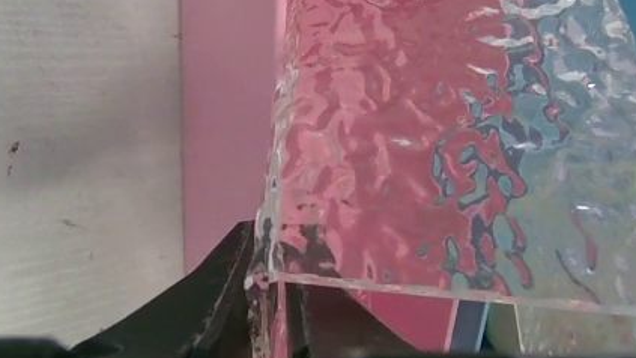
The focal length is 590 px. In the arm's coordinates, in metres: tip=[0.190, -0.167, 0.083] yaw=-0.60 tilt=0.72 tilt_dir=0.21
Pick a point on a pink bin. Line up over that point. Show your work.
Pink bin: pixel (223, 106)
Where the gripper would land: (218, 191)
Gap right in the image ~ 0.002 m
Gap up in the image ~ 0.026 m
Image right, in the arm's axes = (cos(yaw), sin(yaw)) = (cos(-0.60), sin(-0.60)) = (0.825, -0.565)
Image up, in the arm's axes = (-sin(yaw), cos(yaw)) = (0.565, 0.825)
Move = gap right * image right + gap up * image up = 0.002 * (0.825, -0.565) + 0.026 * (0.565, 0.825) = (0.016, 0.020) m
New position = tip + move = (0.190, -0.167) + (0.016, 0.020) = (0.206, -0.147) m
Length of the move = sqrt(0.016**2 + 0.020**2) = 0.026 m
Lined up to begin with (within 0.02 m)? 0.026 >= 0.02, so no
